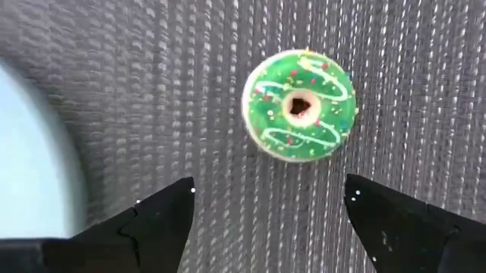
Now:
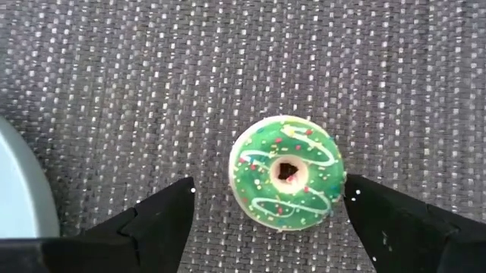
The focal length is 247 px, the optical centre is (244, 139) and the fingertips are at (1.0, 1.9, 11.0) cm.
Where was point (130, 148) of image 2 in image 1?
[132, 89]
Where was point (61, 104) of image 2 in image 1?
[61, 48]
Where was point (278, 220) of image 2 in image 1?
[288, 150]
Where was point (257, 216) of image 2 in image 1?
[268, 146]
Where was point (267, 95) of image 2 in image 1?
[266, 27]
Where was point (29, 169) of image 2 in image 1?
[44, 116]
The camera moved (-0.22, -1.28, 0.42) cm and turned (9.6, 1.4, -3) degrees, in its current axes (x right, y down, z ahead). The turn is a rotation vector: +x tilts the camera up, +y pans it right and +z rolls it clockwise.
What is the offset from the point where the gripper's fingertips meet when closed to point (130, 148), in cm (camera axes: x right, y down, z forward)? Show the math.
Same point in image 1: (132, 89)
Lens distortion: small
Corrected for the turn = (132, 89) rotated by (-9.6, -1.4, 3) degrees = (129, 125)
Disparity in y = 125 − 148 = -23 px
Pixels from centre = 125 − 139 = -14 px
Depth = (focal length × move down − pixels from centre × move ahead) ÷ disparity = (247 × (-1.28) − (-14) × 0.42) ÷ (-23) = (-316.16 − (-5.88)) ÷ (-23) = -310.28 ÷ (-23) = 13.5 cm
Right of the camera = (x − centre x) × depth ÷ focal length = (130 − 244) × 13.5 ÷ 247 = -6.2 cm
Down from the camera = (y − centre y) × depth ÷ focal length = (148 − 139) × 13.5 ÷ 247 = 0.5 cm
Offset = (right, down, depth) − fingertips = (-6.2, 0.5, 13.5) − (1.0, 1.9, 11.0) = (-7.2, -1.4, 2.5) cm
Is that point where the fingertips would close? no
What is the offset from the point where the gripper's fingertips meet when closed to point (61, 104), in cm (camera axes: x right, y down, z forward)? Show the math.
Same point in image 1: (61, 48)
Lens distortion: small
Corrected for the turn = (61, 48) rotated by (-9.6, -1.4, 3) degrees = (65, 82)
Disparity in y = 82 − 104 = -22 px
Pixels from centre = 82 − 139 = -57 px
Depth = (focal length × move down − pixels from centre × move ahead) ÷ disparity = (247 × (-1.28) − (-57) × 0.42) ÷ (-22) = (-316.16 − (-23.94)) ÷ (-22) = -292.22 ÷ (-22) = 13.3 cm
Right of the camera = (x − centre x) × depth ÷ focal length = (61 − 244) × 13.3 ÷ 247 = -9.9 cm
Down from the camera = (y − centre y) × depth ÷ focal length = (104 − 139) × 13.3 ÷ 247 = -1.9 cm
Offset = (right, down, depth) − fingertips = (-9.9, -1.9, 13.3) − (1.0, 1.9, 11.0) = (-10.9, -3.8, 2.3) cm
Is that point where the fingertips would close? no
